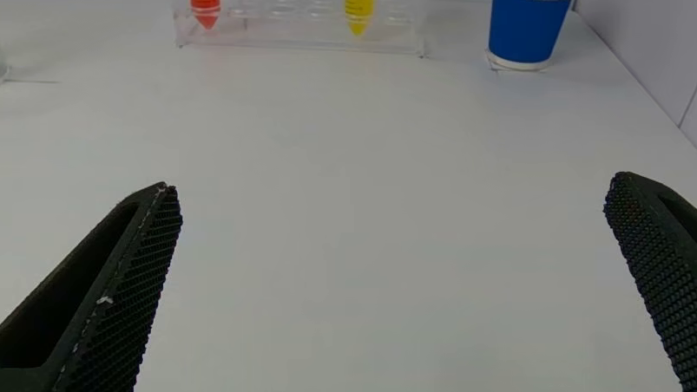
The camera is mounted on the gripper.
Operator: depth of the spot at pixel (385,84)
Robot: 49.0 centimeters.
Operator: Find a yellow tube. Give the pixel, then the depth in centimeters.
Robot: (359,3), 52.6 centimeters
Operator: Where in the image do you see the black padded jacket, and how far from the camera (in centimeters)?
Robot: Not in frame.
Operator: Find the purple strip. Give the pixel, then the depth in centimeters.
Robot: Not visible.
